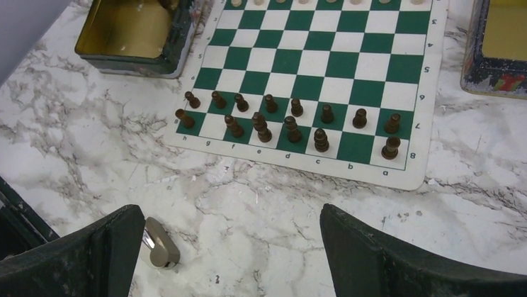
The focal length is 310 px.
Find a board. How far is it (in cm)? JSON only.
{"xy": [342, 54], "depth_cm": 40.3}
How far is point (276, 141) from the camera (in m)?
0.390
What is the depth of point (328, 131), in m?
0.375
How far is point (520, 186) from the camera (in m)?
0.301
